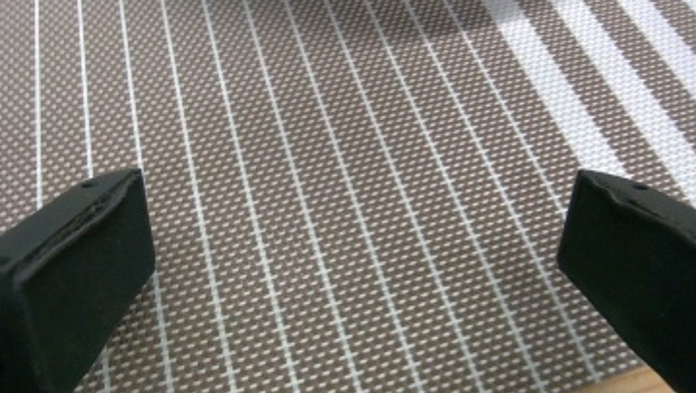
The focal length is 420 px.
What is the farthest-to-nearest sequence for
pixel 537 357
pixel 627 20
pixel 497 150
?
pixel 627 20 > pixel 497 150 > pixel 537 357

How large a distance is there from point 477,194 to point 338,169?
3.7 cm

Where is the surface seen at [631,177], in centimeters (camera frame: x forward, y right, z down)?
(11.7, 7.7, -0.5)

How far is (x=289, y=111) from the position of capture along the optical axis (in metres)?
0.118

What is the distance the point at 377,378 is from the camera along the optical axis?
3.63 inches

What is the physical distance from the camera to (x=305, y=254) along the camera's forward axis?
0.102 metres

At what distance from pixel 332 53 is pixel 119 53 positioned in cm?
6.4

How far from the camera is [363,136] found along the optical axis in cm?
11.6

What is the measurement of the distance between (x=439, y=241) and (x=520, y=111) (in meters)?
0.048

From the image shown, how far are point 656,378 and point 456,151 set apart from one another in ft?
0.224

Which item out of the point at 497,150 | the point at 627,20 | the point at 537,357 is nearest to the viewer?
the point at 537,357

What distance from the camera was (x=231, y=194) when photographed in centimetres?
10.7

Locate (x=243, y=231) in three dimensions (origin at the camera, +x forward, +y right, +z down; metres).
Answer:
(0.103, -0.026, 0.009)

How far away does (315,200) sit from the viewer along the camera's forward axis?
0.108 metres

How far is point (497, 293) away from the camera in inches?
3.99

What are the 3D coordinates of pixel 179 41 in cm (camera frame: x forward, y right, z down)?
(12.5, -5.2, -4.7)

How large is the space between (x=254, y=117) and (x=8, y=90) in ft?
0.233

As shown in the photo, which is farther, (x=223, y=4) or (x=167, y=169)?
(x=223, y=4)

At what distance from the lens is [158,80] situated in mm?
119

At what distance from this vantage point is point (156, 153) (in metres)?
0.110

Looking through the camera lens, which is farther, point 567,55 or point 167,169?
point 567,55

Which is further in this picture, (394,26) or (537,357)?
(394,26)

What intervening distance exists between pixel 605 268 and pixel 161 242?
0.312 ft
